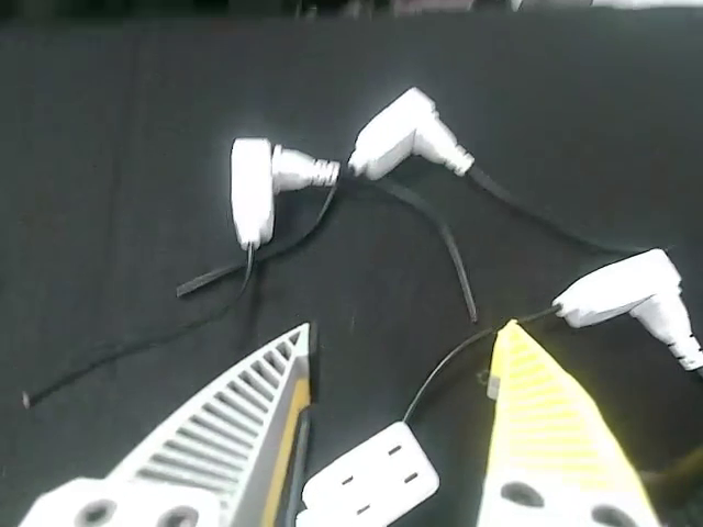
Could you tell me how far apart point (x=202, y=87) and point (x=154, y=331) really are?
18.6 cm

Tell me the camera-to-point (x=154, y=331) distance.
25.4 cm

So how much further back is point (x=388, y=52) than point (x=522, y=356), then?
27.7 cm

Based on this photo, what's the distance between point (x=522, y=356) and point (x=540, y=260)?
19.6 cm

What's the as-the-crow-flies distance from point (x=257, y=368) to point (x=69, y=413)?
16.8 cm

